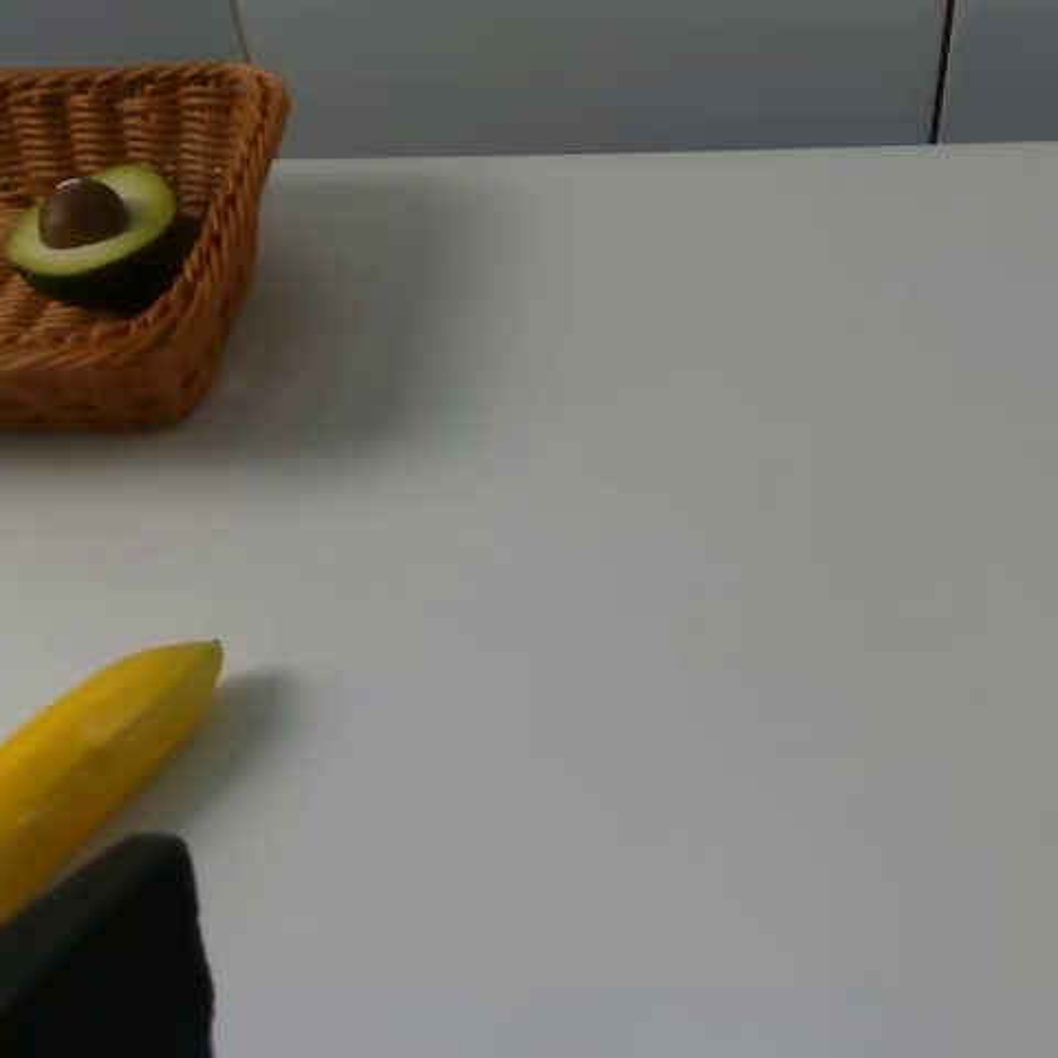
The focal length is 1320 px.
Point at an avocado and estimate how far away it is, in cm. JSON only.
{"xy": [95, 232], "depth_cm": 53.4}
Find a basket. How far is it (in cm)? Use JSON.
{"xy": [98, 364], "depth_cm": 46.9}
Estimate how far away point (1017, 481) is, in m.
0.504
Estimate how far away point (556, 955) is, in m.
0.384
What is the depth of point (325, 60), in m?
0.771
